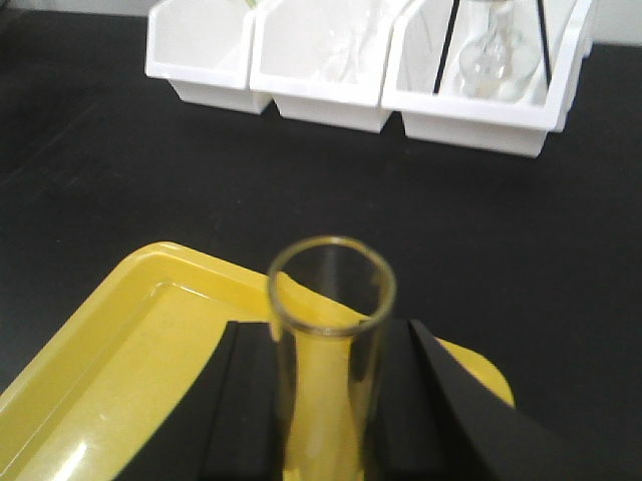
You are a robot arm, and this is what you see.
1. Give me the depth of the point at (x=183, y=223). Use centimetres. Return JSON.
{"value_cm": 50.7}
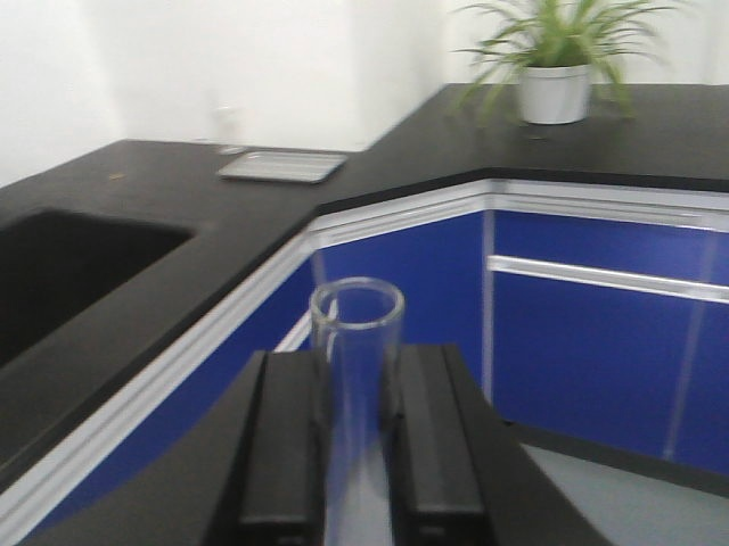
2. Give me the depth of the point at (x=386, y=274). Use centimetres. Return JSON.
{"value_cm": 114.5}
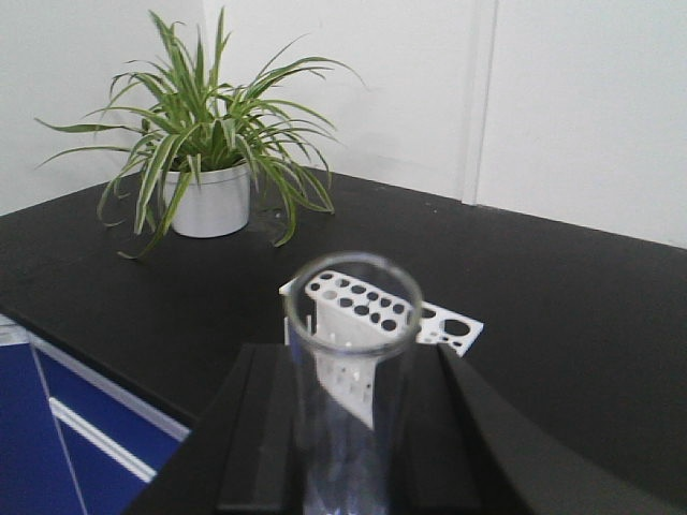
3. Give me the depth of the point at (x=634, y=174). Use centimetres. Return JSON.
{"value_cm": 91.8}
